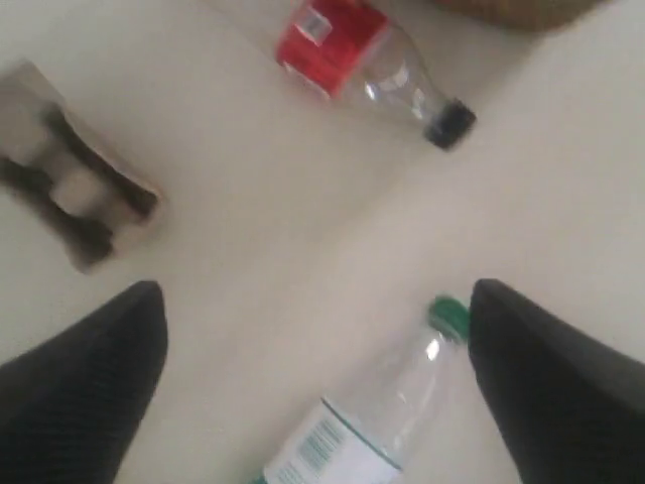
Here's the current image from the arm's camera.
- green-capped bottle in view: true
- estimated 3D distance, the point at <437, 94> to the point at <509, 93>: 6.6 cm
- camera range to the point at <401, 305>: 34.0 cm
